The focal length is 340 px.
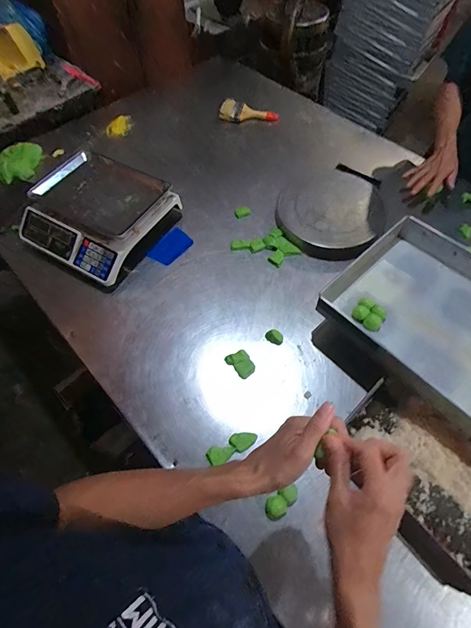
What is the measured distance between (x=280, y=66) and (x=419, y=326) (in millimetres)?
1341

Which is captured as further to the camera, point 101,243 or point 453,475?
point 101,243

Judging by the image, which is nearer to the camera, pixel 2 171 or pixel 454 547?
pixel 454 547

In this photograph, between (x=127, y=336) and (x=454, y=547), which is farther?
(x=127, y=336)

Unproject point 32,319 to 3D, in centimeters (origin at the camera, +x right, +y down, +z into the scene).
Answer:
(-61.3, 1.6, 102.9)

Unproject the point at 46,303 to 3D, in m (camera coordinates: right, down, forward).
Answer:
(-0.545, -0.029, 0.983)

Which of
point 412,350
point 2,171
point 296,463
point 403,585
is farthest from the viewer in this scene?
point 2,171

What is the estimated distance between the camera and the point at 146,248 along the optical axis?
0.902m

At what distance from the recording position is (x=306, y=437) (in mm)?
386

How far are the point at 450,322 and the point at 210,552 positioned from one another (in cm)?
66.8

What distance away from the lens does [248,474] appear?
1.284 ft

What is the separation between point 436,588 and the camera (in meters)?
0.579

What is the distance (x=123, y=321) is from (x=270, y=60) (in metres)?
1.339

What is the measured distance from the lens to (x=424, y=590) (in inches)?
22.90

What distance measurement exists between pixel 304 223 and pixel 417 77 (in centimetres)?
175.9

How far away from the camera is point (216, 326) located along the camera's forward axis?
0.842m

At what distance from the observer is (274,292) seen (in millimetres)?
884

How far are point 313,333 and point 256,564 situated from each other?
471mm

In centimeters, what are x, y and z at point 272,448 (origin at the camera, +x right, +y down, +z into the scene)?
(4.3, 15.8, 40.1)

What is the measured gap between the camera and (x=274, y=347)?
80.7 centimetres

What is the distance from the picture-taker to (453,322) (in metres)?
0.758

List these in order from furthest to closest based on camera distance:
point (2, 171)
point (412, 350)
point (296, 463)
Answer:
point (2, 171)
point (412, 350)
point (296, 463)

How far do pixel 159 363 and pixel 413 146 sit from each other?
217.6cm
